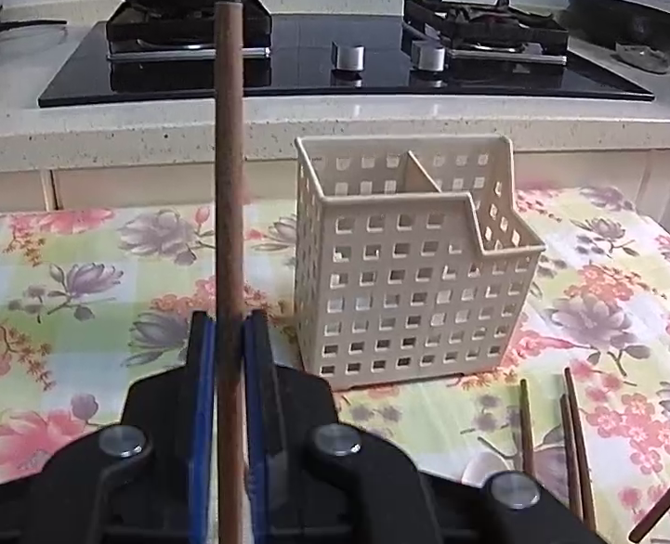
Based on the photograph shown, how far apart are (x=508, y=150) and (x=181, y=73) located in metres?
0.413

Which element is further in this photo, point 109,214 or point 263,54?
point 263,54

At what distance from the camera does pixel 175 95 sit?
1.836 feet

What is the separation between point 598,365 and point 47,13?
3.389ft

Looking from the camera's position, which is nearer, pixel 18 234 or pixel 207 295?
pixel 207 295

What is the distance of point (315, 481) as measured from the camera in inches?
2.90

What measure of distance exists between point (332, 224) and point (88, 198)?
0.348m

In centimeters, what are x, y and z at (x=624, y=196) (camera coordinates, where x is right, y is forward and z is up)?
(37.4, 66.5, 8.2)

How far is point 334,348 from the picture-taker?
357mm

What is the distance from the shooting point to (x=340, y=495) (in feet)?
0.238

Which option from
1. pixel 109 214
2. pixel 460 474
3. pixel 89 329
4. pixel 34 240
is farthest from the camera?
pixel 109 214

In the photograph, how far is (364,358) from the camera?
1.197ft

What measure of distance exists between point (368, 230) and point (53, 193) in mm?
381

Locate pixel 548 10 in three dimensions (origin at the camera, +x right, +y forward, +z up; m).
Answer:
(0.510, 1.146, 0.564)

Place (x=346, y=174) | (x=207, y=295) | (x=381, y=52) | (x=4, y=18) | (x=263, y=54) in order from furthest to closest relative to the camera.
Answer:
1. (x=4, y=18)
2. (x=381, y=52)
3. (x=263, y=54)
4. (x=207, y=295)
5. (x=346, y=174)

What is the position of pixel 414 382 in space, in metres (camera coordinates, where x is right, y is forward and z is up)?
(0.057, 0.394, -0.077)

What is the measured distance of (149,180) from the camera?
21.31 inches

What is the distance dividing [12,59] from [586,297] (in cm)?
78.4

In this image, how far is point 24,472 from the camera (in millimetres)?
291

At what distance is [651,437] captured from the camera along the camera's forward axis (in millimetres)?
354

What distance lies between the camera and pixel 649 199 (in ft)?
2.431

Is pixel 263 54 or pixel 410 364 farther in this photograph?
pixel 263 54

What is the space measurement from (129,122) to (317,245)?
28.9 cm
